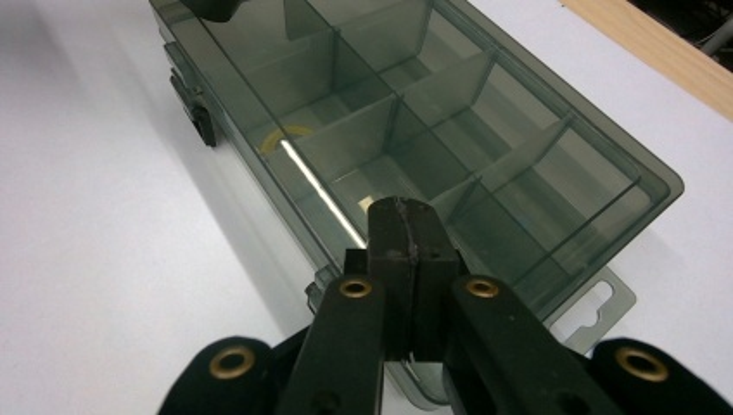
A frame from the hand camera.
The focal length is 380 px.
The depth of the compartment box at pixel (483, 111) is 211 mm.
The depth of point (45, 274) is 148 mm.
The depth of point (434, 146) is 153 mm.
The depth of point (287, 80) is 181 mm.
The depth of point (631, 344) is 57 mm.
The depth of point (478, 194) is 145 mm.
